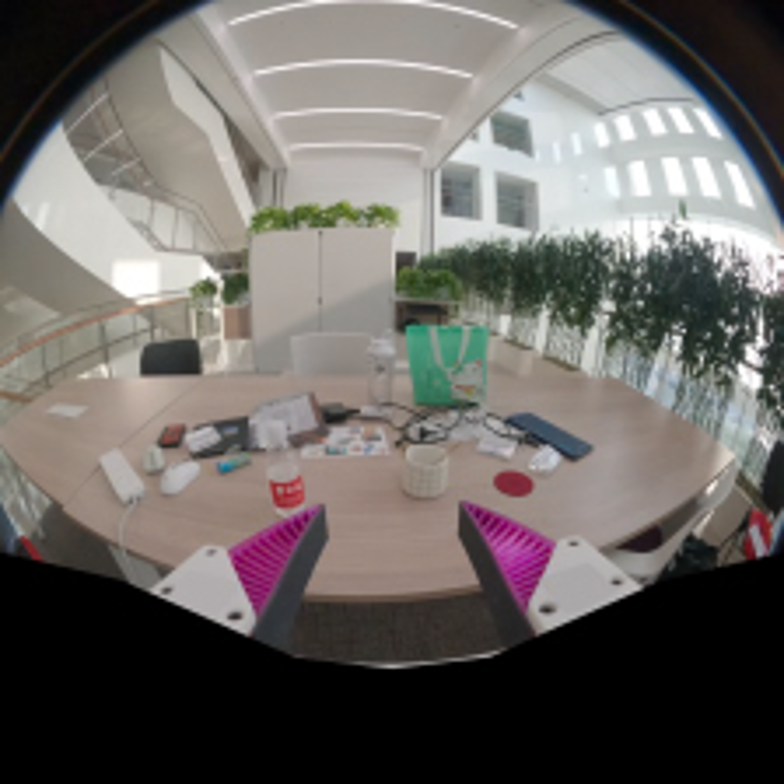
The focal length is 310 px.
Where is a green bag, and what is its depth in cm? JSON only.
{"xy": [446, 362], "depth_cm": 91.0}
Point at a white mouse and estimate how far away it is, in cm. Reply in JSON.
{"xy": [176, 477], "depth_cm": 48.4}
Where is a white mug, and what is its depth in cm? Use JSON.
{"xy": [425, 470], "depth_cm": 52.9}
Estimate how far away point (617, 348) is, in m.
2.281
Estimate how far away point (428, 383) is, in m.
0.951
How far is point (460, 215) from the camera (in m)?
6.119
